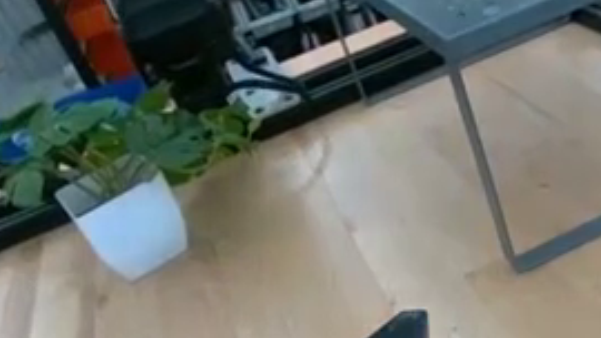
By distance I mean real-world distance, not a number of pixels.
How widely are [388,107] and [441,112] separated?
0.063m

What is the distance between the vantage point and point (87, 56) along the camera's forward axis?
265.5 centimetres

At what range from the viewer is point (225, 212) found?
0.611m

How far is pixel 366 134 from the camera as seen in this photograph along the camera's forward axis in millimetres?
646

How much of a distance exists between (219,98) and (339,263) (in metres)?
0.245

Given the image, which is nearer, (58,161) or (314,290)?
(314,290)

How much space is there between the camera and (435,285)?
1.428ft

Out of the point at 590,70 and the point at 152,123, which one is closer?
the point at 152,123

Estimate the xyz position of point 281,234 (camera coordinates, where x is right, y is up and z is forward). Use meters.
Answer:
(-0.012, -0.050, 0.553)

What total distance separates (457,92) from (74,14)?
242.1 cm

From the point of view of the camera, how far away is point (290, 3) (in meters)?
2.344

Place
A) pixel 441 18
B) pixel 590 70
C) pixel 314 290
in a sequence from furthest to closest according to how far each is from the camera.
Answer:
pixel 590 70 → pixel 314 290 → pixel 441 18

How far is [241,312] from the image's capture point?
0.486 m

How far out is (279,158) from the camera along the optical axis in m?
0.662

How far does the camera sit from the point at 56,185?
0.543m

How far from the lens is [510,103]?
0.600 metres

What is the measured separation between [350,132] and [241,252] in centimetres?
16.7

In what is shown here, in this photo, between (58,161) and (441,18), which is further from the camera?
(58,161)

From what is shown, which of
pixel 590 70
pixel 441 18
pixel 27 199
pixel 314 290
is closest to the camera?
pixel 441 18

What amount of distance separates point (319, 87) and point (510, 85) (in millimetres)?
190

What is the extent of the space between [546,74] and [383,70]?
16.2 cm

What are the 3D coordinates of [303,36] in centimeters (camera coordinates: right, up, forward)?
(2.3, 42.2, 238.4)

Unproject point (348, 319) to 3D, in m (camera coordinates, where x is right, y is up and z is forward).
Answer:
(0.030, -0.092, 0.440)
